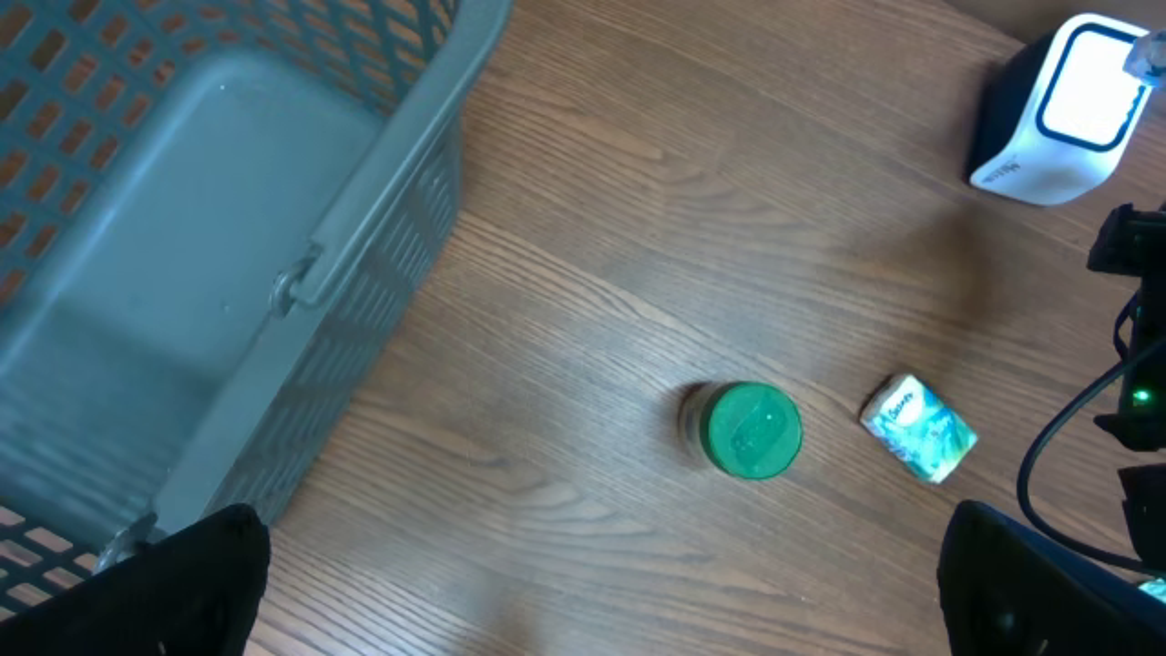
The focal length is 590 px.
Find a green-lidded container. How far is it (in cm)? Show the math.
Position in the image: (738, 416)
Edges: (740, 383), (740, 478)
Size in pixels = 478 - 383 = 95 px
Physical size ~ 6.3 cm
Distance from the camera = focal length * physical size / size in pixels = 590 * 6.3 / 95 = 39.1 cm
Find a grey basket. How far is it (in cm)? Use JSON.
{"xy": [232, 135], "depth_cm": 46.9}
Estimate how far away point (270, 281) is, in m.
0.458
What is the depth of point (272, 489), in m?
0.365
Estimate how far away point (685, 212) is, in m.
0.495
